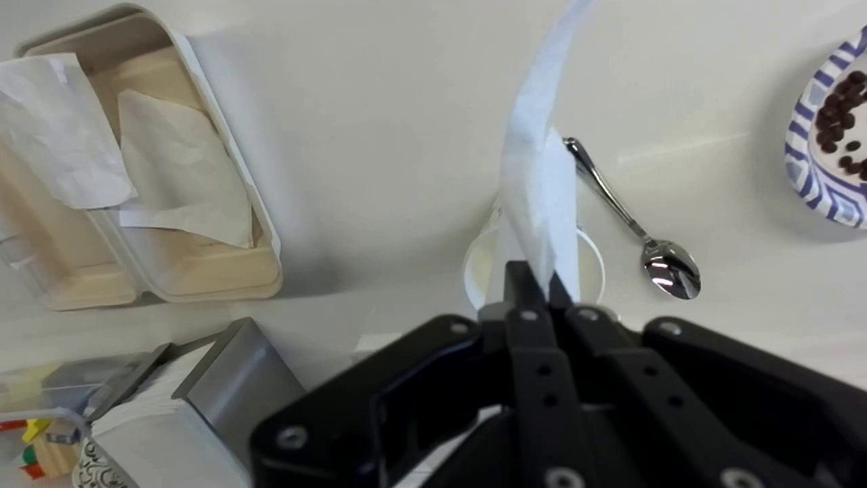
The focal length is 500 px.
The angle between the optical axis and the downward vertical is 31°.
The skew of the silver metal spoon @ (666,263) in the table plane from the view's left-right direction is 40°.
